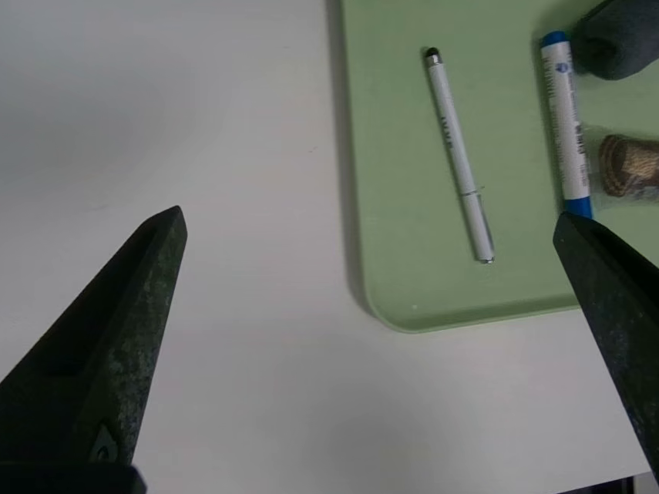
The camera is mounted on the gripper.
Compute the depth of point 4,367 in camera coordinates. Use m. Tell me briefly. The z-distance from the camera to point 4,367 is 0.276 metres.
Distance of point 408,403 from the lens, in m? Tell me briefly. From the lens, point 408,403 is about 0.330 metres away.
Camera distance of point 84,253, in m? Tell me briefly. The distance from the camera to point 84,253 is 0.278 metres.
Measure the straight-line distance from point 84,253 to point 145,116. Use m. Tell me briefly. Point 84,253 and point 145,116 sit about 0.084 metres from each other.
How far away does point 249,3 sit from the point where this was shot, in m? Answer in a sentence. From the viewpoint of this photo, point 249,3 is 0.283 metres away.
What distance is point 145,116 from the camera at, in m? Tell me briefly. The camera sees point 145,116 at a depth of 0.278 metres.
Tell me the distance between the camera and point 308,230. Use m. Tell me briefly. Point 308,230 appears at a camera distance of 0.304 metres.
